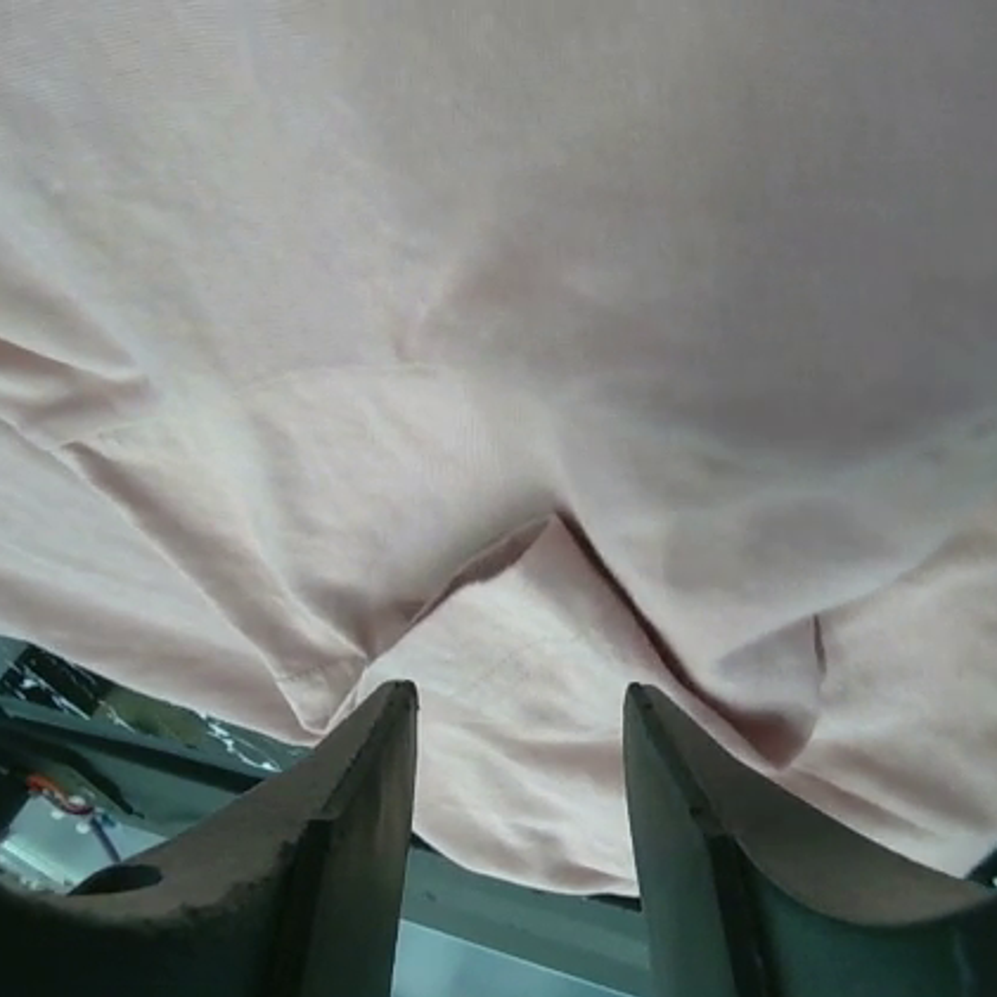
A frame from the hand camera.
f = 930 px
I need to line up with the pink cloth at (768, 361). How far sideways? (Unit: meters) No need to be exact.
Right 0.03 meters
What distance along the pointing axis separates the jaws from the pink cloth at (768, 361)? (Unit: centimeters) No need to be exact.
2 centimeters
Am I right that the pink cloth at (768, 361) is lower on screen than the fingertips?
No
